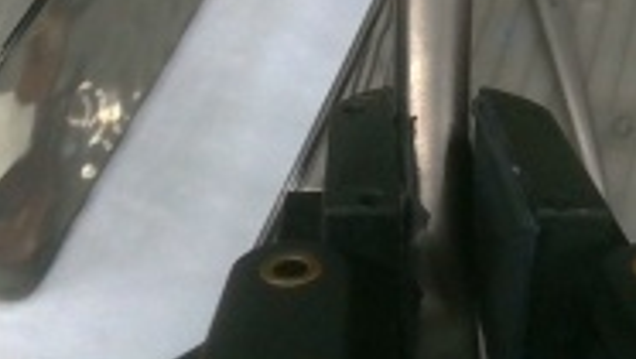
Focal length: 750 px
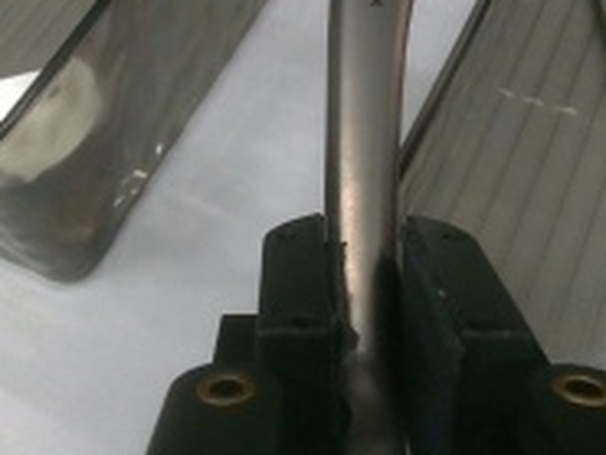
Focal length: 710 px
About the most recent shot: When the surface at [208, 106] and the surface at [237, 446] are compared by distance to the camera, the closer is the surface at [237, 446].
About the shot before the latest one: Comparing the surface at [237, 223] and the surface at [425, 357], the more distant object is the surface at [237, 223].
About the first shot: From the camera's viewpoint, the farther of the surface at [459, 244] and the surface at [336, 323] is the surface at [459, 244].
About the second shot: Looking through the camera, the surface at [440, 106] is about 25 cm away.
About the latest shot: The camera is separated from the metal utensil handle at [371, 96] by 11 cm.
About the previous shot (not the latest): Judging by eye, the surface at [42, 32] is 20 cm from the camera.
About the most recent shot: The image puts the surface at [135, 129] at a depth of 21 cm.
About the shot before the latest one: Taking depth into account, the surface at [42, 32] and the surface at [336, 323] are 16 cm apart.
